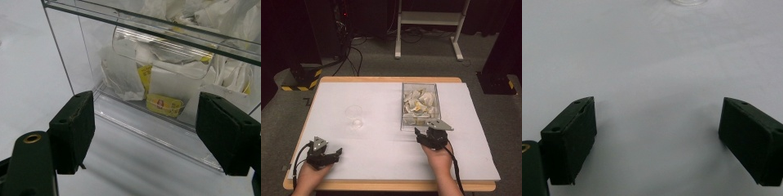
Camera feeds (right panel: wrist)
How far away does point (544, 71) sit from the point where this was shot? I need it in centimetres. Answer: 13.7 cm or so.
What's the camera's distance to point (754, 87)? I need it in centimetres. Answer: Roughly 13.5 cm.
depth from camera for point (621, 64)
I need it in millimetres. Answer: 141 mm or so.
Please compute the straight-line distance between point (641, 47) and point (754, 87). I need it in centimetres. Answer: It's about 9.2 cm.
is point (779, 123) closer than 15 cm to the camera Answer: Yes.
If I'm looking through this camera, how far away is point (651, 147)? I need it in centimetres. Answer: Roughly 11.2 cm from the viewpoint.
